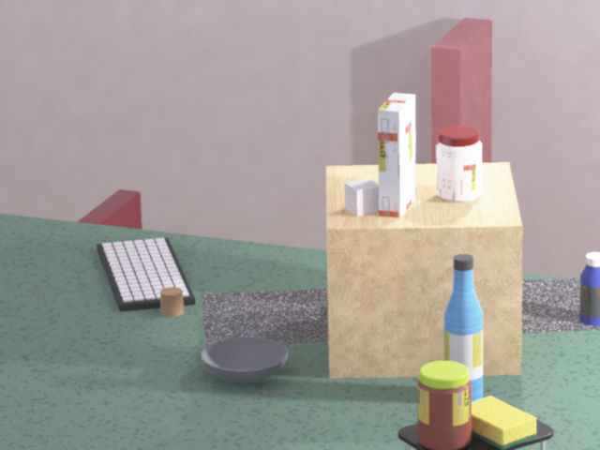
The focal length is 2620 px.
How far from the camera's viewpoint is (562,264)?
681.5 centimetres

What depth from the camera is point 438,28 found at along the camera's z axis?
672.7 centimetres

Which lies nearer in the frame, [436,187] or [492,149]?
[436,187]

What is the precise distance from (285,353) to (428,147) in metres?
2.754

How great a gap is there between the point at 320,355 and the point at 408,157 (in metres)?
0.365

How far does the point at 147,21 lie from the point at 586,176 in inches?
49.72

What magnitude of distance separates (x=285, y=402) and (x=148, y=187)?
3204mm

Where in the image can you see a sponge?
(501,423)

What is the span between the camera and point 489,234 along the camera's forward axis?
4054 millimetres

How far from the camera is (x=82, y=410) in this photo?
159.33 inches

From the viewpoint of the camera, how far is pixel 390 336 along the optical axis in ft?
13.497

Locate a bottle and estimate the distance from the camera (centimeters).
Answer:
(465, 324), 398.8 centimeters

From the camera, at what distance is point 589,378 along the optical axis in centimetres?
411.7

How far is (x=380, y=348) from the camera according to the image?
4121mm

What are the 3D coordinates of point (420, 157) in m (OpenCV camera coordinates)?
(0.315, -0.178, 6.868)

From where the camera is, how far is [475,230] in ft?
13.292

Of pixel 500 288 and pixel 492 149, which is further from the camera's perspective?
pixel 492 149

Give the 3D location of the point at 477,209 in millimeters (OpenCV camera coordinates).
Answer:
(279, -24, 4124)

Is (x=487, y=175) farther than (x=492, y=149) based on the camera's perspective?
No
